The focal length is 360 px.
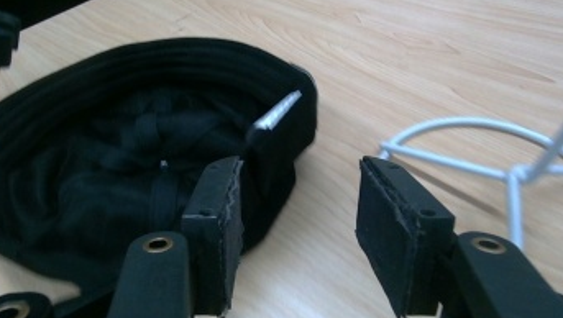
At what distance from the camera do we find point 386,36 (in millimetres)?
334

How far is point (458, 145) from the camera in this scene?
239 mm

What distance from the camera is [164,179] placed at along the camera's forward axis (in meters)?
0.203

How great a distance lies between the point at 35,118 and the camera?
230 millimetres

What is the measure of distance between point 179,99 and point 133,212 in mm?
96

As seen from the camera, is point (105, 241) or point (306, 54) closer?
point (105, 241)

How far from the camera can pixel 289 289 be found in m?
0.182

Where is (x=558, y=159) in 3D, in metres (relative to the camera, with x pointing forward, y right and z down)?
(0.225, 0.172, 0.001)

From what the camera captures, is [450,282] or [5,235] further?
[5,235]

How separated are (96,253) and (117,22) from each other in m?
0.309

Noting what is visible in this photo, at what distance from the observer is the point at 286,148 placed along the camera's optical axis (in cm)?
17.9

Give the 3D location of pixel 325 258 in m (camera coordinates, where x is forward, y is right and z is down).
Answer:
(0.192, 0.024, 0.053)

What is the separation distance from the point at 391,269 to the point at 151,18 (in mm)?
405

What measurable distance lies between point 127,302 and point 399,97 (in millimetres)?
258

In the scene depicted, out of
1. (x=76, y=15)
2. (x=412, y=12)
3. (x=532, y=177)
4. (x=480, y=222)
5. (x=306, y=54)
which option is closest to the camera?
(x=532, y=177)

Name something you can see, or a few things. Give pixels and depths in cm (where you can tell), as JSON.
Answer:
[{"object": "cap", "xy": [87, 169], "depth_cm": 21.9}, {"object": "white wire rack", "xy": [498, 163]}]

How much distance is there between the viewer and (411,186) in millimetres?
84

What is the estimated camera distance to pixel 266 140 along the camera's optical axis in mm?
162
